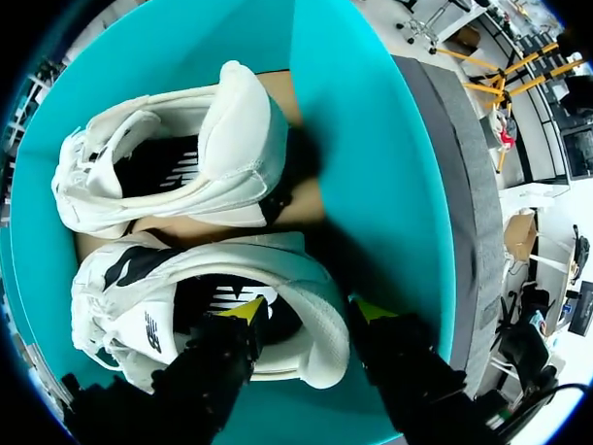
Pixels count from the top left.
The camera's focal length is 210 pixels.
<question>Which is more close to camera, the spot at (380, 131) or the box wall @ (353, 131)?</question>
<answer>The spot at (380, 131).</answer>
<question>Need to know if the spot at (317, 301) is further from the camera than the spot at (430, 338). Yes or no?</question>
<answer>Yes.</answer>
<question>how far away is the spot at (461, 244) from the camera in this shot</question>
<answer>Around 0.200 m.</answer>
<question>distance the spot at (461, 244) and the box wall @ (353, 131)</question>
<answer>Around 0.227 m.</answer>
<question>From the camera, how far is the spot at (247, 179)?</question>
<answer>Around 0.092 m.</answer>
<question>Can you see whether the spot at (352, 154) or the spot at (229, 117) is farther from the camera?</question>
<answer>The spot at (352, 154).</answer>
